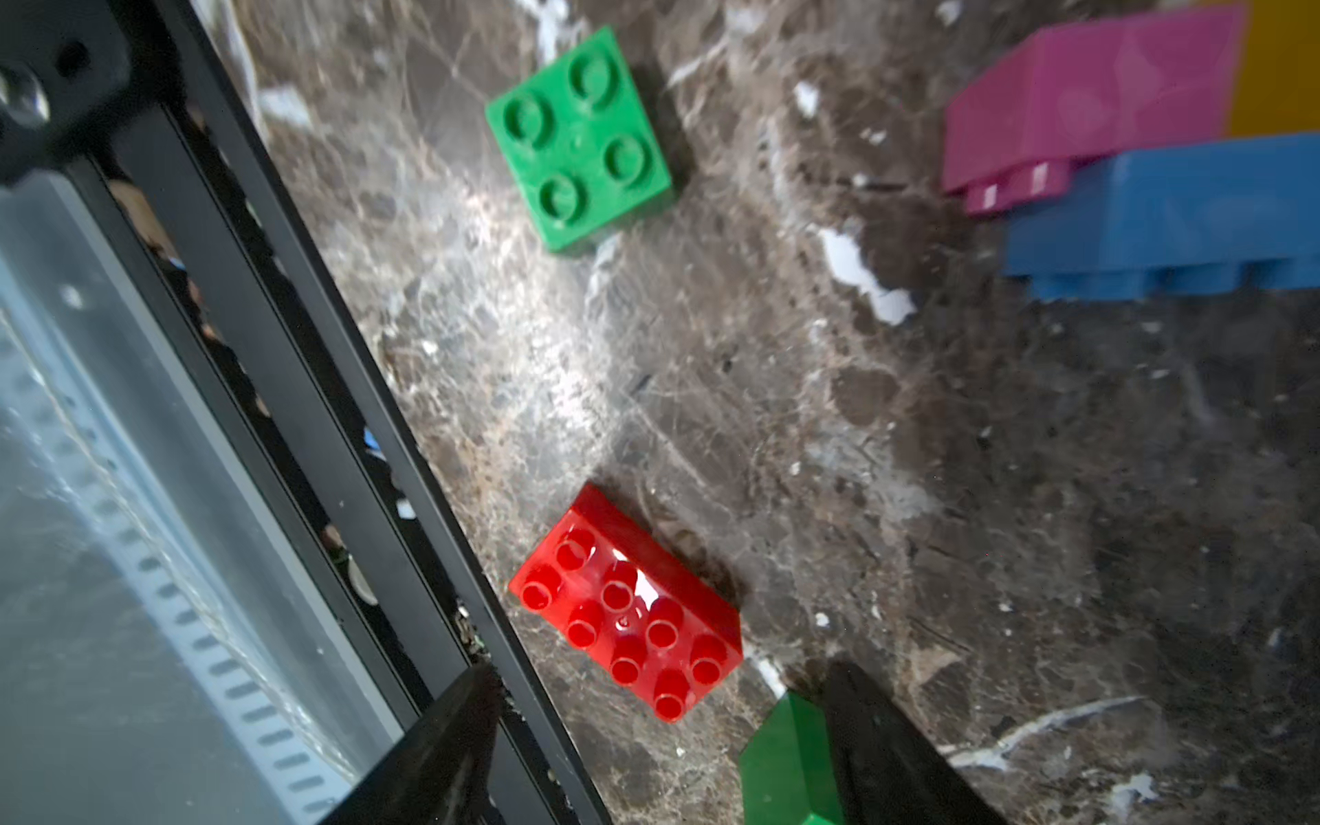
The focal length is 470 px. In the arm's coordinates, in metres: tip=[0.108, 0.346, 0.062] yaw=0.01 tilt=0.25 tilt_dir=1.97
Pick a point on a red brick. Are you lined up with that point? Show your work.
Red brick: pixel (628, 606)
Spot straight below the gripper: (668, 594)
Gap right in the image ≈ -0.011 m
Gap up in the image ≈ -0.002 m
Image right, in the arm's axes = (cos(yaw), sin(yaw)) = (cos(0.01), sin(0.01)) = (1.000, 0.010)
Image up, in the arm's axes = (-sin(yaw), cos(yaw)) = (-0.010, 1.000)
Move = gap right × image right + gap up × image up = -0.011 × (1.000, 0.010) + (-0.002) × (-0.010, 1.000) = (-0.011, -0.002) m
Target = tip + move = (0.108, 0.346) + (-0.011, -0.002) = (0.097, 0.344) m
Distance to move = √((-0.011)² + (-0.002)²) = 0.011 m
Lined up (within 0.02 m)? 0.011 < 0.02, so yes
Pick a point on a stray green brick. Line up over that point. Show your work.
Stray green brick: pixel (786, 764)
Spot straight below the gripper: (668, 594)
Gap right in the image ≈ 0.035 m
Gap up in the image ≈ -0.048 m
Image right, in the arm's axes = (cos(yaw), sin(yaw)) = (cos(0.01), sin(0.01)) = (1.000, 0.010)
Image up, in the arm's axes = (-sin(yaw), cos(yaw)) = (-0.010, 1.000)
Move = gap right × image right + gap up × image up = 0.035 × (1.000, 0.010) + (-0.048) × (-0.010, 1.000) = (0.035, -0.048) m
Target = tip + move = (0.108, 0.346) + (0.035, -0.048) = (0.143, 0.298) m
Distance to move = √(0.035² + (-0.048)²) = 0.059 m
Lined up before moving (within 0.02 m)? 0.059 ≥ 0.02, so no
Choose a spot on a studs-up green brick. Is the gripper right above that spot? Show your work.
Studs-up green brick: pixel (579, 135)
Spot straight below the gripper: (668, 594)
Gap right in the image ≈ -0.022 m
Gap up in the image ≈ 0.105 m
Image right, in the arm's axes = (cos(yaw), sin(yaw)) = (cos(0.01), sin(0.01)) = (1.000, 0.010)
Image up, in the arm's axes = (-sin(yaw), cos(yaw)) = (-0.010, 1.000)
Move = gap right × image right + gap up × image up = -0.022 × (1.000, 0.010) + 0.105 × (-0.010, 1.000) = (-0.023, 0.105) m
Target = tip + move = (0.108, 0.346) + (-0.023, 0.105) = (0.085, 0.451) m
Distance to move = √((-0.023)² + 0.105²) = 0.107 m
Lined up (within 0.02 m)? 0.107 ≥ 0.02, so no
